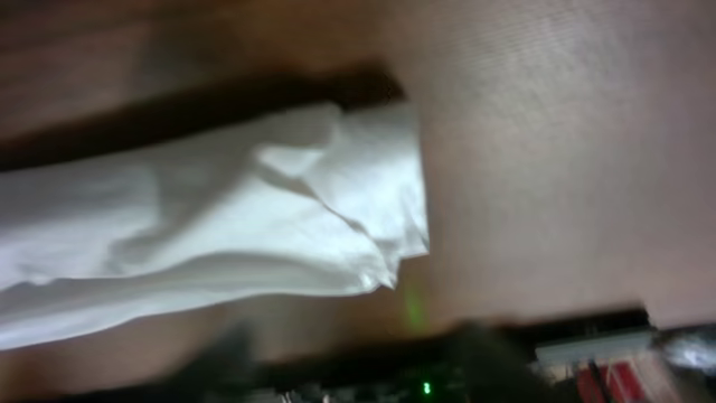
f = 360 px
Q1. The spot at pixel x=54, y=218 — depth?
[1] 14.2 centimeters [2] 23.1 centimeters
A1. [1]

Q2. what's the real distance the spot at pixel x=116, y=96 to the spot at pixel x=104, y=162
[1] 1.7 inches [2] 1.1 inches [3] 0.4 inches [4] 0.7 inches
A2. [2]

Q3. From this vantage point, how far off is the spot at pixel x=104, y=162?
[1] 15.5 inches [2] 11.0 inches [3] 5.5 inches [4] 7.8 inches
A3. [3]

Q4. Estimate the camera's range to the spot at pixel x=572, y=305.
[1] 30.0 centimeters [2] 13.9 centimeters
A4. [1]

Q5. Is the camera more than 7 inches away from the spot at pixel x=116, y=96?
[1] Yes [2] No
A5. [2]

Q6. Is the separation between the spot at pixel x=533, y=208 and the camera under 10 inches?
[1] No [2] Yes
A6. [2]

